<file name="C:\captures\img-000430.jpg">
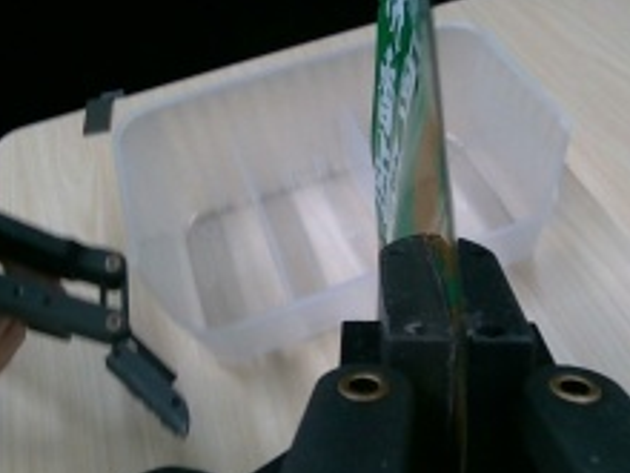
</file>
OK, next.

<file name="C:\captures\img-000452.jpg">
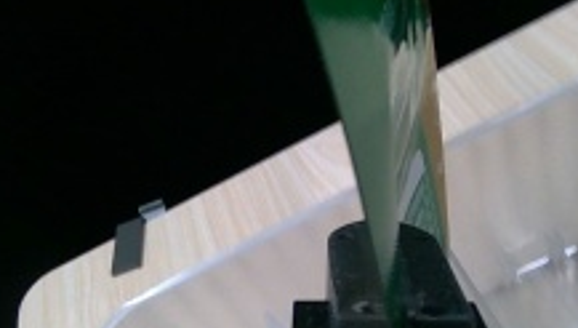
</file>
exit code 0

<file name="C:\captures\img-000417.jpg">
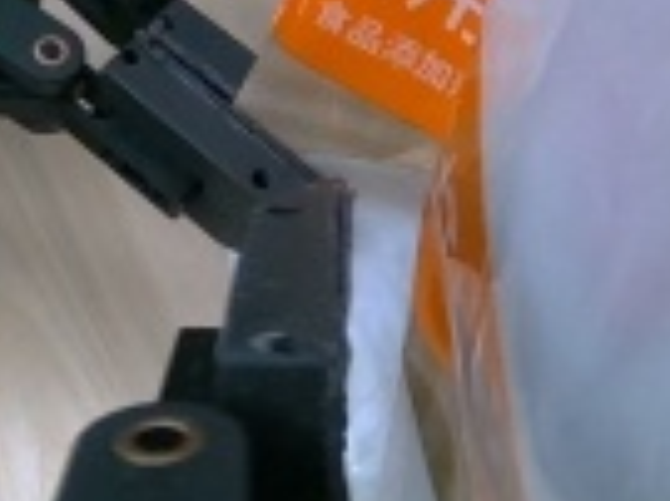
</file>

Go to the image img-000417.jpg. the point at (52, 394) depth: 24.7 cm.
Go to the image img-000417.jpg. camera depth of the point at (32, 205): 27.4 cm.
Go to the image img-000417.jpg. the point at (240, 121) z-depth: 17.1 cm.
